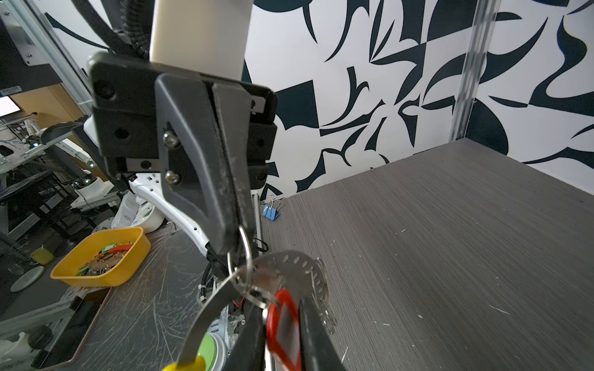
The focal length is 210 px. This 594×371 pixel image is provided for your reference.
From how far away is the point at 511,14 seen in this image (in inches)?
20.12

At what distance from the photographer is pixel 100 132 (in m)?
0.105

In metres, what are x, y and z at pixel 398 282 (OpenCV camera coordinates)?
(0.223, 0.171, 0.400)

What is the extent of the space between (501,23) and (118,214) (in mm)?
1229

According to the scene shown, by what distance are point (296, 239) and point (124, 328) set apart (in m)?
0.436

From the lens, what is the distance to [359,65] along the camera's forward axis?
1.897 feet

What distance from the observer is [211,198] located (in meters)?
0.076

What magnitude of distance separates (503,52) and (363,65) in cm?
35.4

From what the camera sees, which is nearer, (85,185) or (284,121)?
(284,121)

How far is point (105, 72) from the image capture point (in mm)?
89

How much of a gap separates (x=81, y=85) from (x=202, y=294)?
0.533m

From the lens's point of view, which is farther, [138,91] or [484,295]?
[484,295]

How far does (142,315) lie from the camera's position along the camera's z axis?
0.484 m

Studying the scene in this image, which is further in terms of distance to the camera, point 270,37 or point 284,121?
point 284,121

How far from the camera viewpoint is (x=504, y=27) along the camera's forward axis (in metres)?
0.530

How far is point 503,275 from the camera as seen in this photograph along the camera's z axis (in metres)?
0.365

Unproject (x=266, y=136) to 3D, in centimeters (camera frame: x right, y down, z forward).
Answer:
(-1.2, -3.5, 15.1)

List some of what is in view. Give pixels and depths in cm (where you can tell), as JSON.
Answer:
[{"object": "small silver ring", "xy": [239, 244]}, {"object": "keyring", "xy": [209, 308]}, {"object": "red tag", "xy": [285, 334], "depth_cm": 7.2}]
